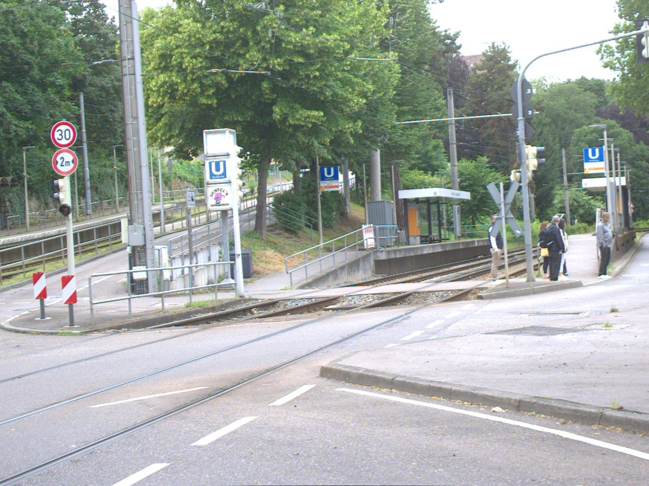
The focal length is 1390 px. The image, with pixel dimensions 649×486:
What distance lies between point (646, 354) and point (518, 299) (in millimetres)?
13909

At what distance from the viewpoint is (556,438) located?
9.80 meters

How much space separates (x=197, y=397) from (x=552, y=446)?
185 inches

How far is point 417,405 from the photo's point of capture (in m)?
12.0

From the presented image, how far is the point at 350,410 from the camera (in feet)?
38.6

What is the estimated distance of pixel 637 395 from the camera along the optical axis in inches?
451

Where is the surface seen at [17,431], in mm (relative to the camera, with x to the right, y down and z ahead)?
(-2574, 1571, 11654)

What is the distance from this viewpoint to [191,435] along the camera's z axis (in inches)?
423

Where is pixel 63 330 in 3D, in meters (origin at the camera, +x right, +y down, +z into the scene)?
(-4.56, 1.52, 24.30)

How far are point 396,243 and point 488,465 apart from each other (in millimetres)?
54269

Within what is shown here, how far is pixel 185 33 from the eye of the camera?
4707 centimetres

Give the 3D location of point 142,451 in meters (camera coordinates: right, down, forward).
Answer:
(-1.30, 1.48, 9.94)

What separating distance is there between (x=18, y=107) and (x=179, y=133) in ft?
78.1

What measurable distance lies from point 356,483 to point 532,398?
10.9ft

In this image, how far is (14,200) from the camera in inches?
2883

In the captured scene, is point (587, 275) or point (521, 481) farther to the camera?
point (587, 275)

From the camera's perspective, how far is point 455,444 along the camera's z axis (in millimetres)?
9730

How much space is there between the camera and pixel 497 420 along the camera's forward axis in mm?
10801

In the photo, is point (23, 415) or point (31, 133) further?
point (31, 133)

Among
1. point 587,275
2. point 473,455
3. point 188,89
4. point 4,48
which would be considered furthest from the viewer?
point 4,48

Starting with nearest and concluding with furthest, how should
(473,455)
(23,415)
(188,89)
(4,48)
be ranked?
(473,455), (23,415), (188,89), (4,48)

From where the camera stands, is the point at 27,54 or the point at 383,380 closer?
the point at 383,380

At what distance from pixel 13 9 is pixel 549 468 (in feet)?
209
